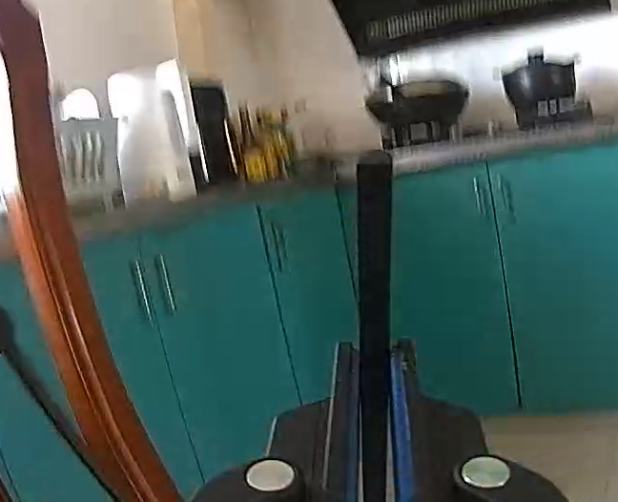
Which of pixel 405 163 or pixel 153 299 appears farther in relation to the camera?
pixel 405 163

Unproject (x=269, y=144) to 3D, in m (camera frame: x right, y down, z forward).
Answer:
(-0.139, -0.365, 2.010)

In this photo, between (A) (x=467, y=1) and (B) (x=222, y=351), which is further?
(A) (x=467, y=1)

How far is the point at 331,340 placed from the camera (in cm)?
145.0

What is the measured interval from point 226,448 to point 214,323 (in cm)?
24.0

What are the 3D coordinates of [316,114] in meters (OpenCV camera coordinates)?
(0.022, -0.491, 2.082)

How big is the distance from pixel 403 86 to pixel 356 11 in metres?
0.457

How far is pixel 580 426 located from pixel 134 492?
4.388ft

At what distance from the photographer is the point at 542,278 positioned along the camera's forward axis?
4.400ft

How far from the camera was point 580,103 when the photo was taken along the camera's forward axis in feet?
4.728

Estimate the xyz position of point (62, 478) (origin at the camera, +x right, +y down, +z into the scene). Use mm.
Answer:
(-361, 328, 753)

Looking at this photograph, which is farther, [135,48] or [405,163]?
[135,48]

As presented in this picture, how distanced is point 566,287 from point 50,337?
123.9cm

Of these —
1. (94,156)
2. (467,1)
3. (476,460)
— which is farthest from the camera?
(467,1)

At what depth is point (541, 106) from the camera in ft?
4.797

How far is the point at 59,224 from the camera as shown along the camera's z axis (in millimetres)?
366

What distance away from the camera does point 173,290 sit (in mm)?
1017

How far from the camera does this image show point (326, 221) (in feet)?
4.975

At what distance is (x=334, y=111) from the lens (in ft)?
6.713

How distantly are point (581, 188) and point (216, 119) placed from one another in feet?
2.920

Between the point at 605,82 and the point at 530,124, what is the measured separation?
35.3cm

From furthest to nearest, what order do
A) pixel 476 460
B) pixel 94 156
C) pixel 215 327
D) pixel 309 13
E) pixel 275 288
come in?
pixel 309 13 > pixel 275 288 > pixel 215 327 > pixel 94 156 > pixel 476 460

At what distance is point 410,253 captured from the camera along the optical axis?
4.906 ft
